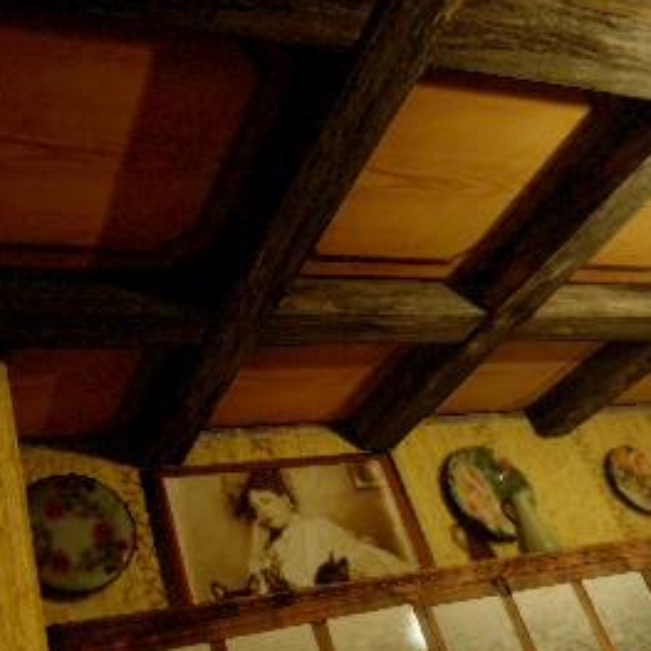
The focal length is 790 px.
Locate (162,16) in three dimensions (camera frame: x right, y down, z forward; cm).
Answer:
(-26, -46, 123)

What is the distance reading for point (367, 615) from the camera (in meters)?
1.88

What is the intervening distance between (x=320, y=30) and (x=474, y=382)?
6.05 feet

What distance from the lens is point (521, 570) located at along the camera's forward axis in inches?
87.9

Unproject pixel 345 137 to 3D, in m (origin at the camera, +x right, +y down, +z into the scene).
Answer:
(0.02, -0.35, 1.57)

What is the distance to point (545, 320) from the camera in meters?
2.50

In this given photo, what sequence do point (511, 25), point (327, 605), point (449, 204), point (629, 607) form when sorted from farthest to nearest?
point (629, 607) > point (449, 204) > point (327, 605) > point (511, 25)

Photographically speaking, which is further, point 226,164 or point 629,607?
point 629,607

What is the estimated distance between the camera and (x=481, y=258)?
91.2 inches

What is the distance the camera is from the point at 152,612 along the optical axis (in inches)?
65.4

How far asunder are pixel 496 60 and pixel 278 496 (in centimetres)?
152

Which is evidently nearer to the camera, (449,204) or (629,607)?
(449,204)

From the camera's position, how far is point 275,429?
9.05 ft

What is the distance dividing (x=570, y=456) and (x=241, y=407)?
58.0 inches

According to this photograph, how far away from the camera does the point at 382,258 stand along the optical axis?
7.07 feet

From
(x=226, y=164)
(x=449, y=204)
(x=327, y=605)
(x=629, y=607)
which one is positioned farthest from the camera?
(x=629, y=607)

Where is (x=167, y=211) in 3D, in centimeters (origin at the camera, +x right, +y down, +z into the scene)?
(-36, -24, 173)

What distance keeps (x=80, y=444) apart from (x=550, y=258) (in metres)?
1.45

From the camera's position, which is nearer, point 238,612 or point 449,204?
point 238,612

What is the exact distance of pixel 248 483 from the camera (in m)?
2.56

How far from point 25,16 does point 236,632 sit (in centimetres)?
130

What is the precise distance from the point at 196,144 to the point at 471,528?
1.83m

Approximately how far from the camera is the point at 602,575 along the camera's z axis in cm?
236
